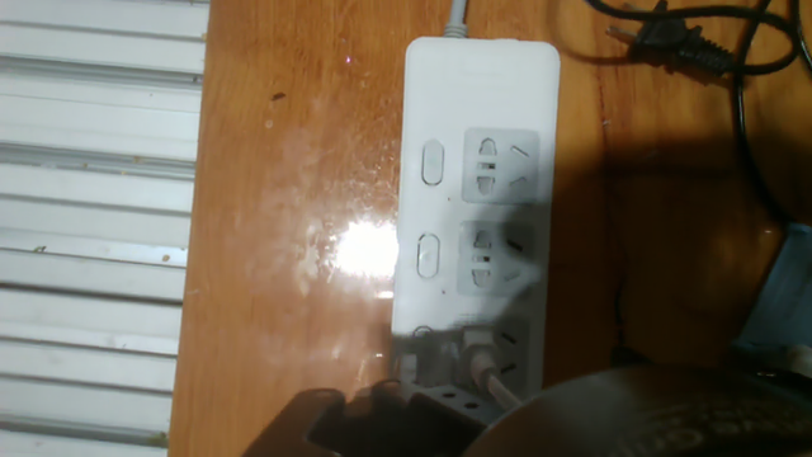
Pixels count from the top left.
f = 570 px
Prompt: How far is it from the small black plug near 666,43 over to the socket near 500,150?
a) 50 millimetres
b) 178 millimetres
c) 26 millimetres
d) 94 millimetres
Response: d

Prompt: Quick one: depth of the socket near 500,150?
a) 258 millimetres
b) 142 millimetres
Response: a

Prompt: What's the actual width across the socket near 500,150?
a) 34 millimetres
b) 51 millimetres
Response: a

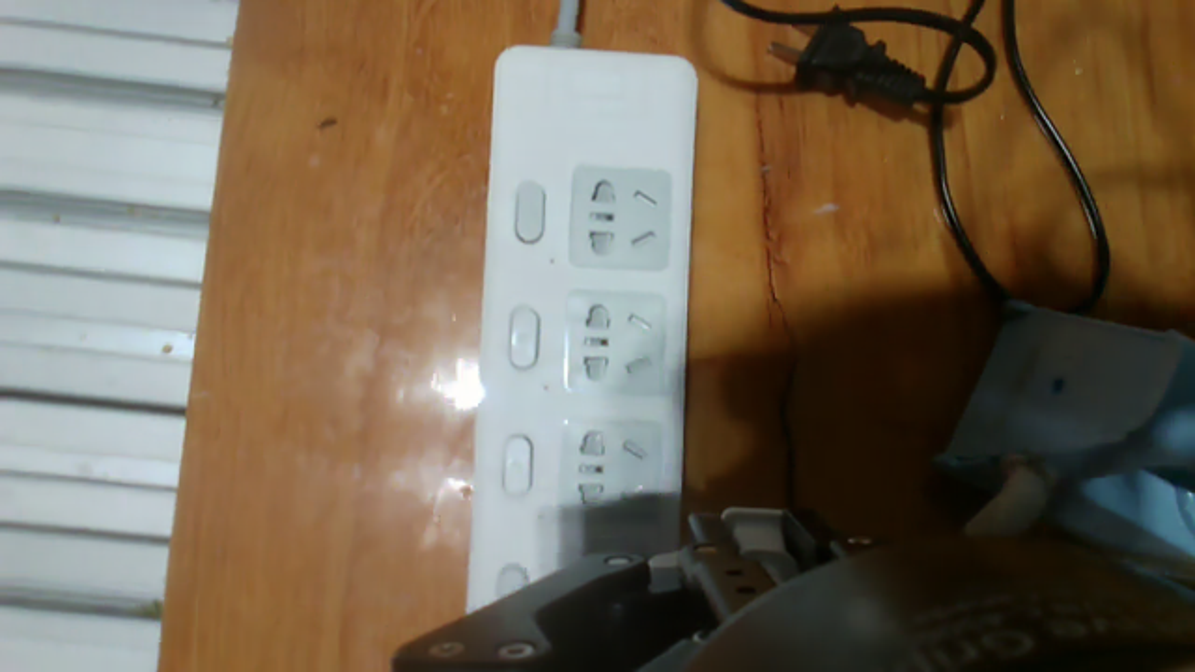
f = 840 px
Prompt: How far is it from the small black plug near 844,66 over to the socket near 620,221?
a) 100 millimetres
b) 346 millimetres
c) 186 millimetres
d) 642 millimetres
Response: a

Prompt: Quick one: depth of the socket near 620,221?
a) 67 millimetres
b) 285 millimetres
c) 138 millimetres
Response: b

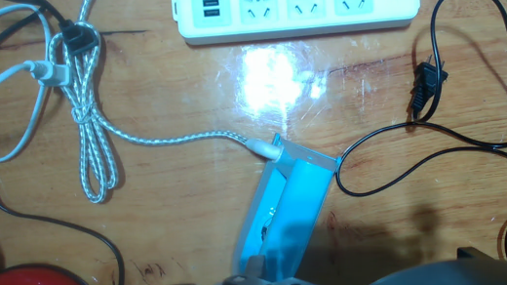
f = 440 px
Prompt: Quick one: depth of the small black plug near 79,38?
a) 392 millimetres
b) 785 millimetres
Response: a

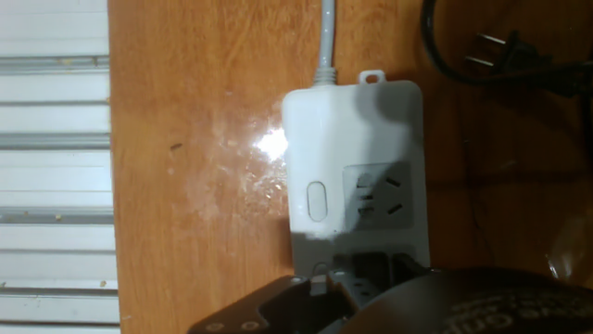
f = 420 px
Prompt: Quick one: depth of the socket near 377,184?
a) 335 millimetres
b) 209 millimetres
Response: b

